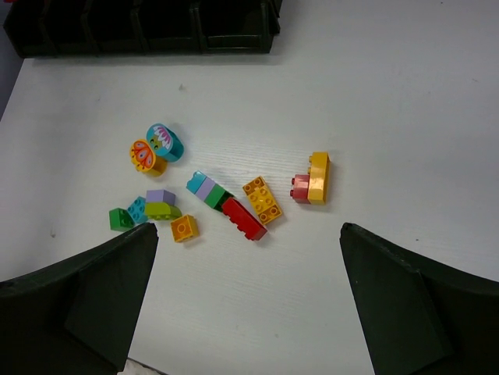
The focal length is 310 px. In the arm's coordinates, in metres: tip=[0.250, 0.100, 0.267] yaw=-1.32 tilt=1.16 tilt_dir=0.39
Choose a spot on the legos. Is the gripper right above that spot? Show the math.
Legos: at (207, 191)
Where the gripper would land: (318, 257)
Offset right in the image ~ -0.144 m
Offset up in the image ~ 0.093 m
Image right, in the arm's axes = (cos(yaw), sin(yaw)) = (cos(-1.32), sin(-1.32)) = (0.248, -0.969)
Image up, in the arm's axes = (-sin(yaw), cos(yaw)) = (0.969, 0.248)
Move = offset right * image right + offset up * image up = -0.144 * (0.248, -0.969) + 0.093 * (0.969, 0.248) = (0.054, 0.163) m
New position = tip + move = (0.250, 0.100) + (0.054, 0.163) = (0.304, 0.263) m
Length of the move = sqrt(0.054**2 + 0.163**2) = 0.172 m
Lined up (within 0.02 m)? 0.172 >= 0.02, so no
